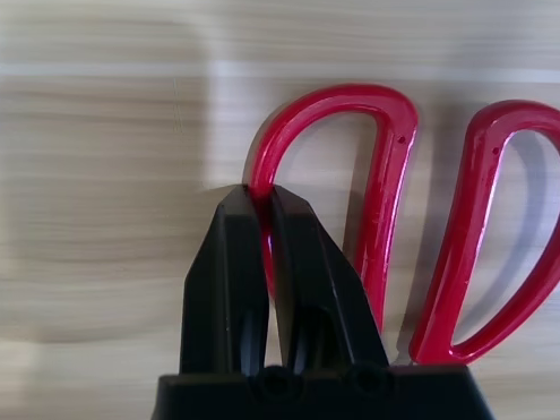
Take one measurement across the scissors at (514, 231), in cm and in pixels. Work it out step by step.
Physical size: about 9.0 cm
Endpoints: (482, 354), (548, 107)
Size in the image = sqrt((548 - 482)^2 + (354 - 107)^2) = 256 px
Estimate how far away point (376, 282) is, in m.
0.152
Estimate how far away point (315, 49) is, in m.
0.133
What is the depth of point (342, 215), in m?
0.154
